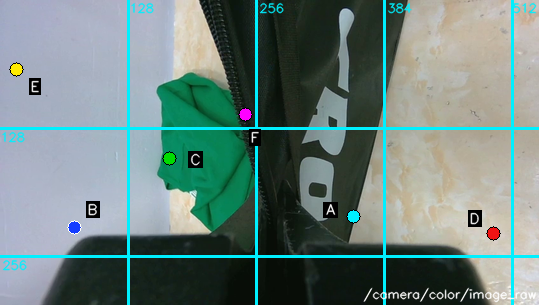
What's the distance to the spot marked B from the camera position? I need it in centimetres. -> 45
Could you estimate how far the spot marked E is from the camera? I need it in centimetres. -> 37
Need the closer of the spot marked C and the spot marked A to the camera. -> spot marked A
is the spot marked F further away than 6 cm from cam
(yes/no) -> yes
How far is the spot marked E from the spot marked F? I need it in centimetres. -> 46
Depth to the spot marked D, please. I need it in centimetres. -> 21
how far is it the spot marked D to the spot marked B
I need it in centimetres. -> 56
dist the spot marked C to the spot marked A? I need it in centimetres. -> 37
